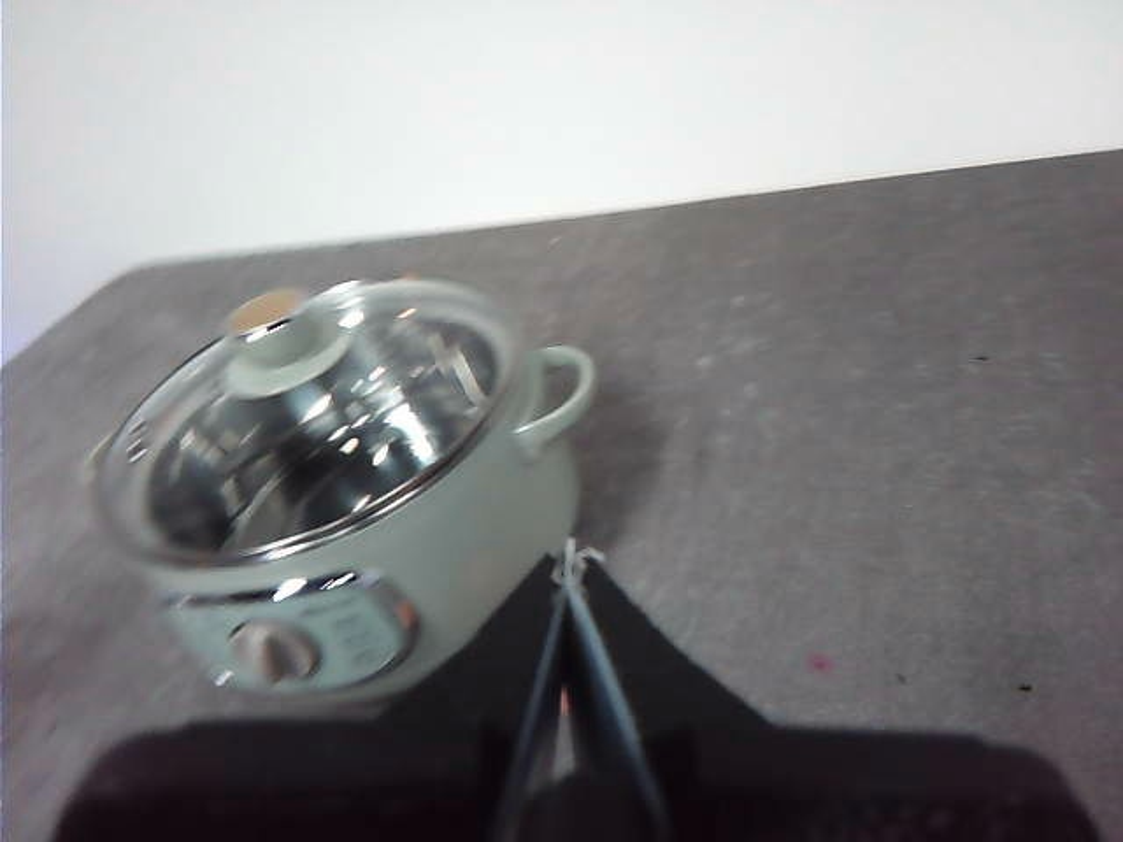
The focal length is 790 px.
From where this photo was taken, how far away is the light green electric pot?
It's 53.3 cm away.
